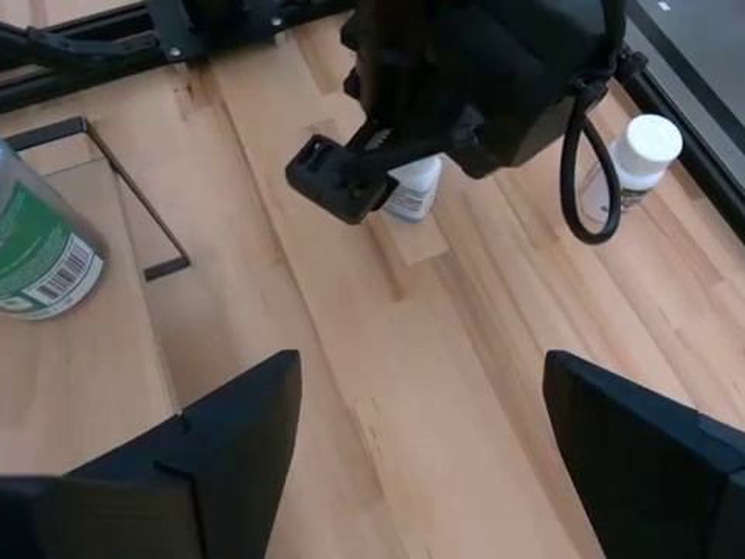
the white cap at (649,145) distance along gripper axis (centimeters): 30.2
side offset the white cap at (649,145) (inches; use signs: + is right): 7.7
